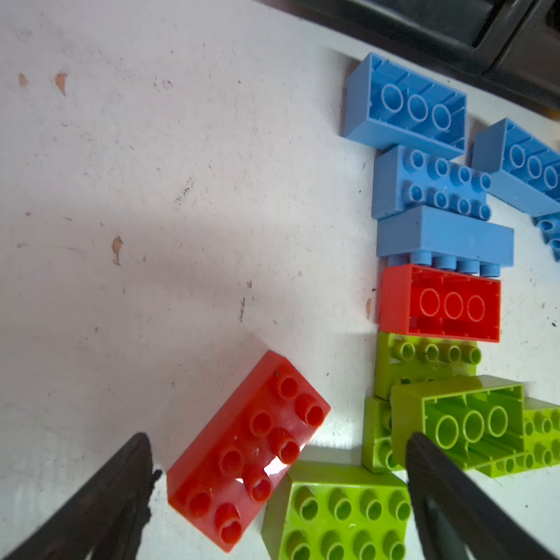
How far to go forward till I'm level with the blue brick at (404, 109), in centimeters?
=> Around 11.2 centimeters
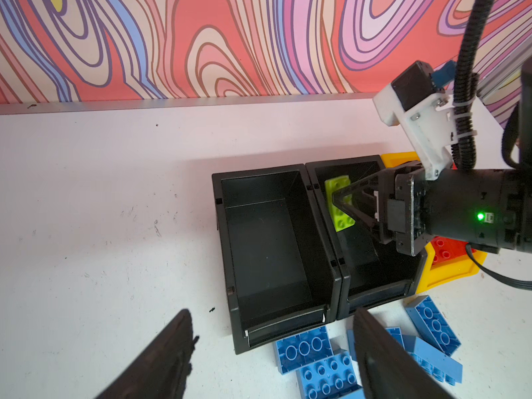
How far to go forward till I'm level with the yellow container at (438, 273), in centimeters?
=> Around 16.7 centimeters
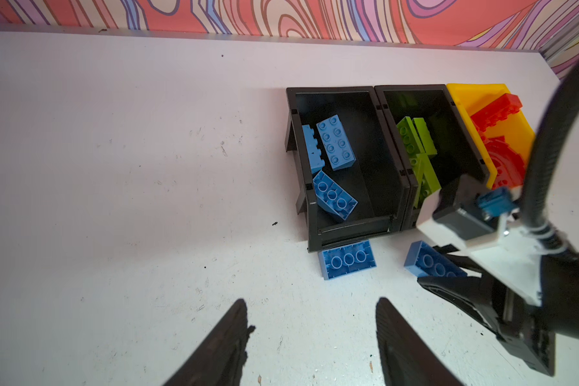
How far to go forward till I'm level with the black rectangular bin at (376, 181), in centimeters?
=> Around 20.4 centimeters
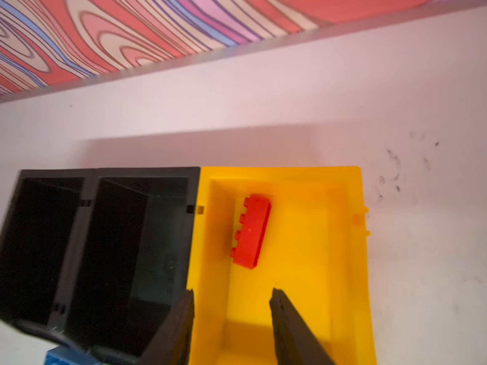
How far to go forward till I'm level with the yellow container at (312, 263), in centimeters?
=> Around 8.4 centimeters
